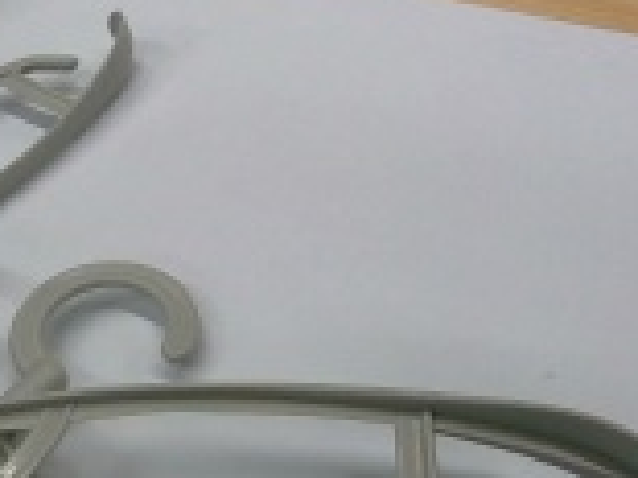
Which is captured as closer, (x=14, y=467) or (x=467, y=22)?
(x=14, y=467)

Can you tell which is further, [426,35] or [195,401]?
[426,35]

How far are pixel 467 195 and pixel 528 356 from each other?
0.269 feet

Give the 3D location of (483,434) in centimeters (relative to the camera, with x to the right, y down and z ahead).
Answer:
(4.5, 5.5, 26.4)

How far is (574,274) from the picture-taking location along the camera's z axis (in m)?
0.327

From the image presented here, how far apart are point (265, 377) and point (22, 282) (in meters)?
0.107

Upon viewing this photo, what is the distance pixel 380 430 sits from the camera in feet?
0.919

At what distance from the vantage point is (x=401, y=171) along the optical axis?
14.76 inches

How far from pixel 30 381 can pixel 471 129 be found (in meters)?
0.213

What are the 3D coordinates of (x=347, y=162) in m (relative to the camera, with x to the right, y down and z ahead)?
(0.011, -0.032, 0.381)

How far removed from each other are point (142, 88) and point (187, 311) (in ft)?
0.530

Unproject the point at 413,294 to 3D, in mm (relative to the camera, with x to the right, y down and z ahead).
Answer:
(32, 19, 323)

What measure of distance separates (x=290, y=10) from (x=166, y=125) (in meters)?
0.119

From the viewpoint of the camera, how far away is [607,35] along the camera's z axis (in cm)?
44.8

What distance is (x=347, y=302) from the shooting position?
1.051ft

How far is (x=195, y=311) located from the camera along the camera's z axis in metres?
0.313

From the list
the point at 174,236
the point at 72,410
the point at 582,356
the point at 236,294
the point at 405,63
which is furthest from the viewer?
the point at 405,63

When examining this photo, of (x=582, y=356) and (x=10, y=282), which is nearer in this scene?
(x=582, y=356)

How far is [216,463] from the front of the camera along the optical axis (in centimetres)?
27.2

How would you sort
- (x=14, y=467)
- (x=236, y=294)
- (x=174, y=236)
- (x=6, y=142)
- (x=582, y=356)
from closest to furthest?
(x=14, y=467) → (x=582, y=356) → (x=236, y=294) → (x=174, y=236) → (x=6, y=142)

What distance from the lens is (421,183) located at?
36.8cm

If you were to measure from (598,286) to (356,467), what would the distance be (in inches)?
4.39

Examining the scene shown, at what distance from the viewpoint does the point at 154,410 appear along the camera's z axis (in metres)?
0.282
